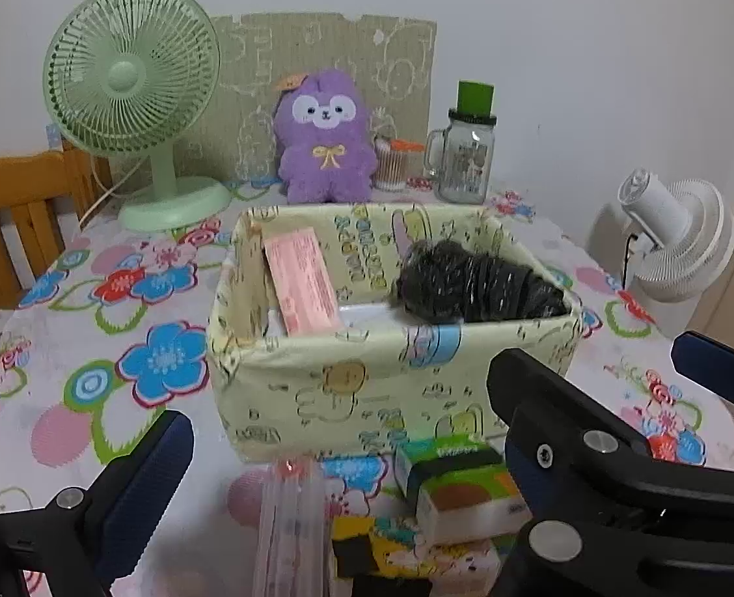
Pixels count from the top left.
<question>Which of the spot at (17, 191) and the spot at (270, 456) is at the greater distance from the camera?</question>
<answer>The spot at (17, 191)</answer>
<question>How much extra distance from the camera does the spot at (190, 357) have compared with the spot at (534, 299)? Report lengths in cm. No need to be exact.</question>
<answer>Approx. 8 cm</answer>
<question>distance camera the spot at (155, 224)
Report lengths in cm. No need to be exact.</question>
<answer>Approx. 47 cm</answer>
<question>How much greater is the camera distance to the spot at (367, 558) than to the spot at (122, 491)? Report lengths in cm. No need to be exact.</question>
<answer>Approx. 8 cm</answer>
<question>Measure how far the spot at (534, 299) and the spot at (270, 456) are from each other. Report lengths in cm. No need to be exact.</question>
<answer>Approx. 17 cm</answer>
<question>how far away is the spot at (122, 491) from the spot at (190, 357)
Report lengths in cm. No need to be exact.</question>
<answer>Approx. 24 cm</answer>
